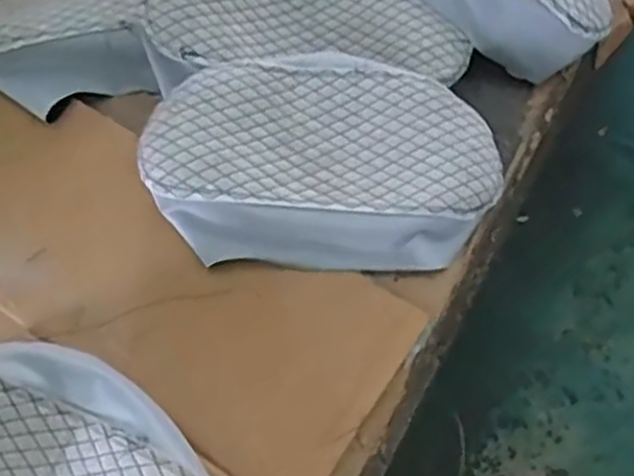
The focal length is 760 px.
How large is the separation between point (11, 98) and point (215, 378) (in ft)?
1.13

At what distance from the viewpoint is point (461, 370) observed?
137.6 cm

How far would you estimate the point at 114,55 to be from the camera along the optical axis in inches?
30.29

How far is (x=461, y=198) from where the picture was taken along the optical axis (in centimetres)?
66.7

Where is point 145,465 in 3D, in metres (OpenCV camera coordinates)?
(-0.124, 0.164, 0.554)

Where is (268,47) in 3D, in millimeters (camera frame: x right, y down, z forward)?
(-49, -192, 772)

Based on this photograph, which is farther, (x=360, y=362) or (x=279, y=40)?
(x=279, y=40)

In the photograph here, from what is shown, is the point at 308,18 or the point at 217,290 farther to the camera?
the point at 308,18

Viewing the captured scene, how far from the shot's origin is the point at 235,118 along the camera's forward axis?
695 millimetres

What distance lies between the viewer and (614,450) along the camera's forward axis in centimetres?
132.2

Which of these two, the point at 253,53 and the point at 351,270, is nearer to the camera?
the point at 351,270

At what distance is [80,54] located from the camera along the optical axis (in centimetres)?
75.8

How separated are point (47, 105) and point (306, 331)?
0.34 metres

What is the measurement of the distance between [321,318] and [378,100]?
0.690 ft

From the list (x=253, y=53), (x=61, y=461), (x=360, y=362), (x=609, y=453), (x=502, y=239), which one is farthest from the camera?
(x=502, y=239)

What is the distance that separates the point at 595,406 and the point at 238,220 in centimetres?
94.7

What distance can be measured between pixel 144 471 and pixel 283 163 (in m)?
0.29

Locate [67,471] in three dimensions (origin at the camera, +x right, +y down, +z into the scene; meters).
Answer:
(-0.188, 0.175, 0.578)

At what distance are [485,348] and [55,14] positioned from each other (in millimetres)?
944

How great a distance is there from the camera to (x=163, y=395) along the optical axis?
657 mm

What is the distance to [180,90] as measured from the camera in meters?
0.70

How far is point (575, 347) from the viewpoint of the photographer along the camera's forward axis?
4.574 feet

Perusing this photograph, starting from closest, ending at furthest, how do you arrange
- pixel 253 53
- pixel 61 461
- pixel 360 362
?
pixel 61 461, pixel 360 362, pixel 253 53
